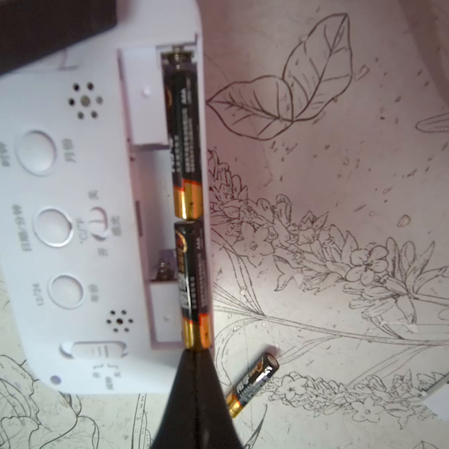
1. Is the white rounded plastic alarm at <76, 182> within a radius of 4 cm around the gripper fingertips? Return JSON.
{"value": false}
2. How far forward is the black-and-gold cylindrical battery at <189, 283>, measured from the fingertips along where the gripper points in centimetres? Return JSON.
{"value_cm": 0.7}
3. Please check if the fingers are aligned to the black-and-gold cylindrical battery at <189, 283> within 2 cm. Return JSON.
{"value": false}
